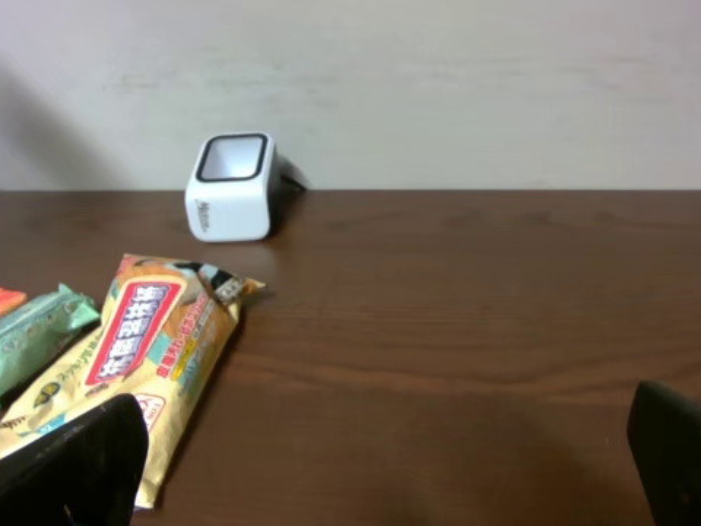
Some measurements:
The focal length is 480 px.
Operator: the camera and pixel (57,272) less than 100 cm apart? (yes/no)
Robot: Yes.
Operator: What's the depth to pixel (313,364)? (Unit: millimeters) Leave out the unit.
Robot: 351
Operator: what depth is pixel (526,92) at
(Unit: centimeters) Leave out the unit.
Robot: 52.5
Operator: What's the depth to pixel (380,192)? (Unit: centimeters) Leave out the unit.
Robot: 61.4
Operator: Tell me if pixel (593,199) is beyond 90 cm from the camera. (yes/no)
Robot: No.
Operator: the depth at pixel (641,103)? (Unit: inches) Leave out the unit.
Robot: 20.0
